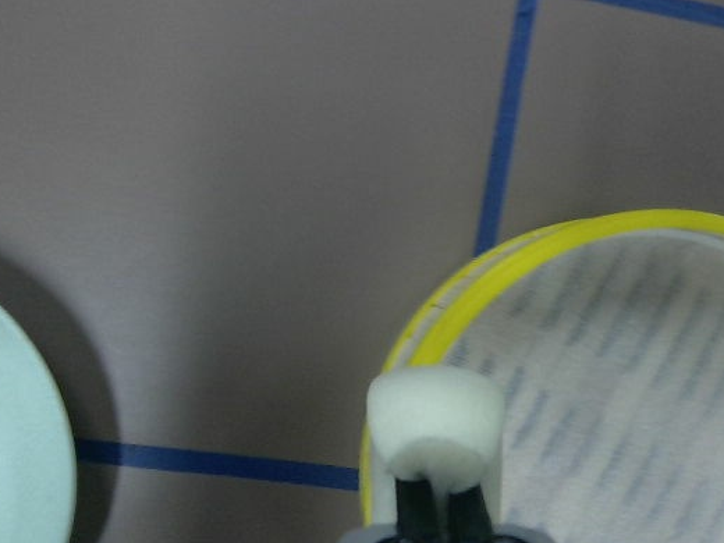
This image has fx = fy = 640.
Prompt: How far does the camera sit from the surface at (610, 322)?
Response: Looks like 27.6 centimeters.

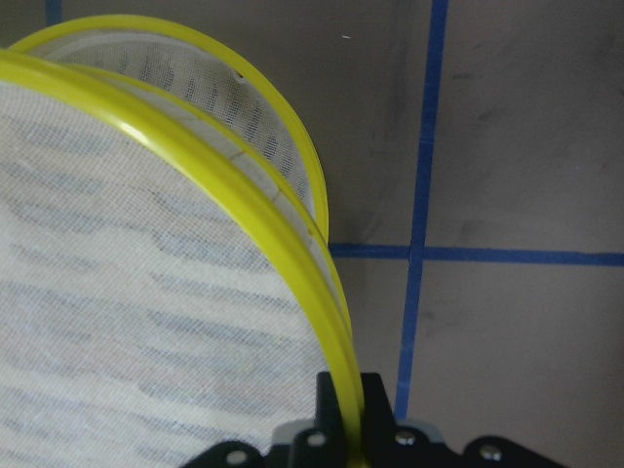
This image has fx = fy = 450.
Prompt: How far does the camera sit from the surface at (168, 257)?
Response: Looks like 15.6 centimeters.

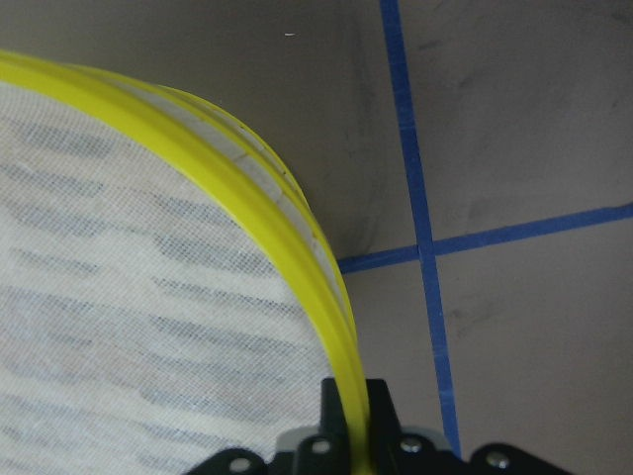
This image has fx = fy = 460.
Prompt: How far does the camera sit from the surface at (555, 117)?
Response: Looks like 27.3 centimeters.

